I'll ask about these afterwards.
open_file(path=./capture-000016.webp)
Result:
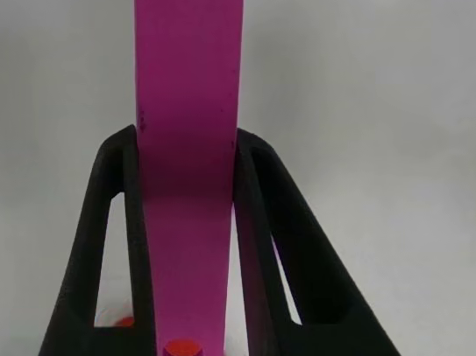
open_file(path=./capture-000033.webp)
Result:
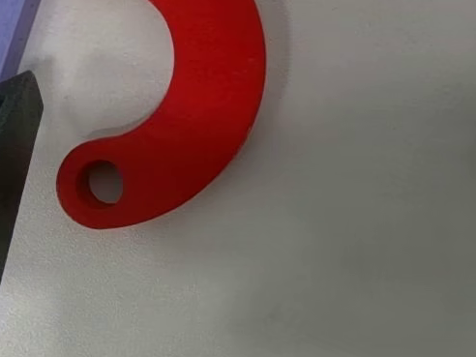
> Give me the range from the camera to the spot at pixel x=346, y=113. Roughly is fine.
130 mm.
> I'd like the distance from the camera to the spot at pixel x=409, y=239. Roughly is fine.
131 mm.
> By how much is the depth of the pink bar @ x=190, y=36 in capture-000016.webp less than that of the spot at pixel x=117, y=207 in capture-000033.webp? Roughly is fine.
21 mm.
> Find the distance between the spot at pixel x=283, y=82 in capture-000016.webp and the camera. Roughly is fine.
186 mm.
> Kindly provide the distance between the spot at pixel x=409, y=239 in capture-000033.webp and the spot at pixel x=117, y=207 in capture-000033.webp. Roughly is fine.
60 mm.
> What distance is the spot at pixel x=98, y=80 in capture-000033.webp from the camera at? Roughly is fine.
133 mm.
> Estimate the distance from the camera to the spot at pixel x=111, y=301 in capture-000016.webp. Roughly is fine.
189 mm.
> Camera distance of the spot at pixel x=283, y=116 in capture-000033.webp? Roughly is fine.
131 mm.
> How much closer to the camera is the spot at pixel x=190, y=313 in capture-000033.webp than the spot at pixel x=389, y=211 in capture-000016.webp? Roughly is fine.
66 mm.
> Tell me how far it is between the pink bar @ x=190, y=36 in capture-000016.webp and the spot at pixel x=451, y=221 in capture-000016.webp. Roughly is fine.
132 mm.
